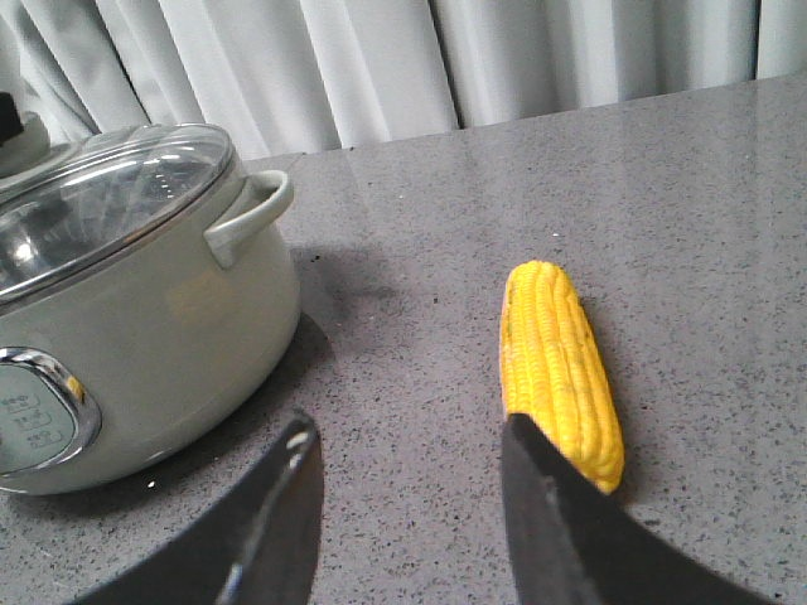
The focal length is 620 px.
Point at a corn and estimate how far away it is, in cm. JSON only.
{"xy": [552, 374], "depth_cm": 28.2}
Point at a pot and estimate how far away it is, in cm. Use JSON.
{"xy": [149, 289], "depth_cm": 32.0}
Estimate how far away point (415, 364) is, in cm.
39.0
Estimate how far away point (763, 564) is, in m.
0.24
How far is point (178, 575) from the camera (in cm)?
6.9
